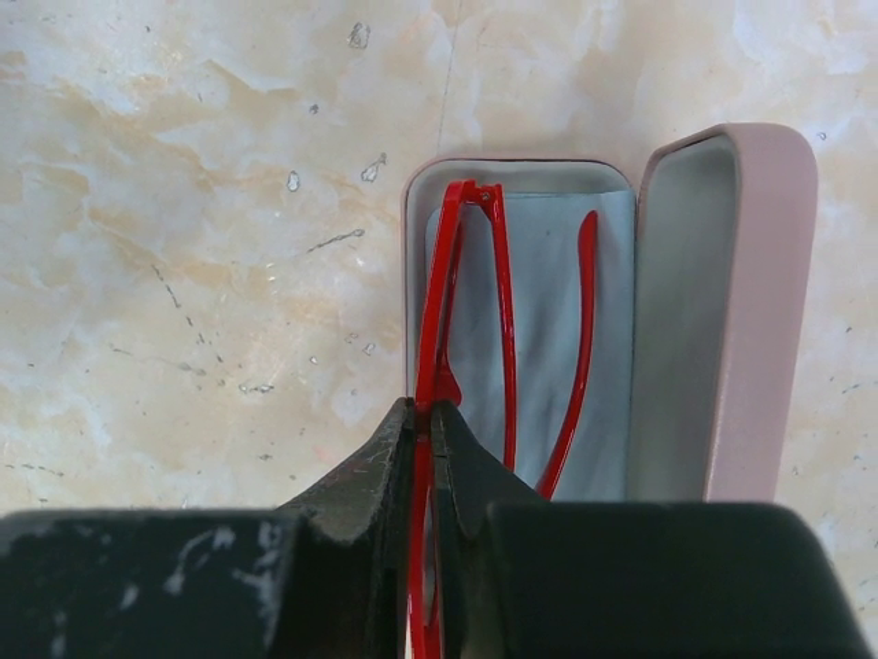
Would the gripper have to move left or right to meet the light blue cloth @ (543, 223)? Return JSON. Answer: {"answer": "right"}
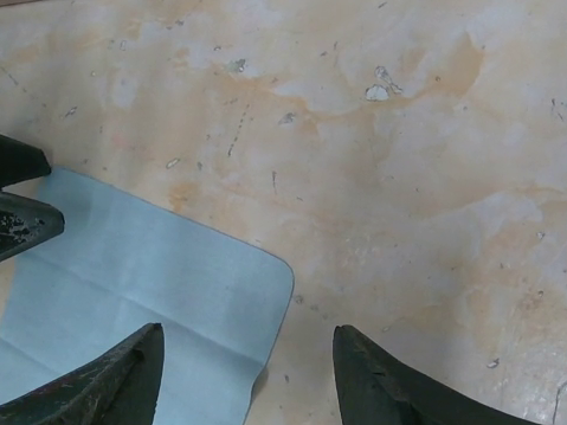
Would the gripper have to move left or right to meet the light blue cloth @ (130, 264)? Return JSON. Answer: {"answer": "left"}
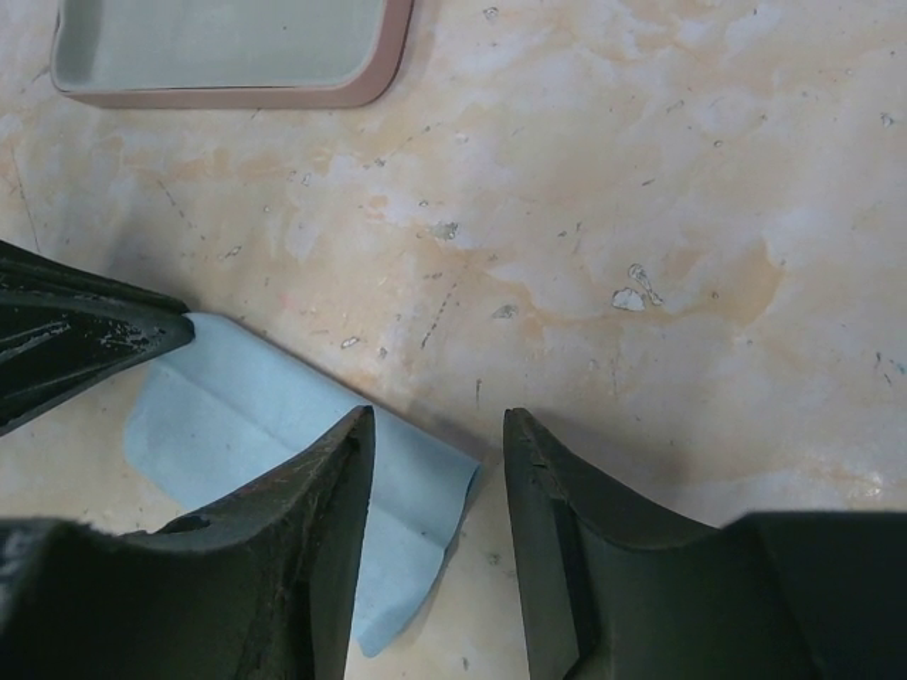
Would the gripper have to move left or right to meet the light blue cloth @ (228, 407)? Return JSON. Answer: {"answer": "left"}
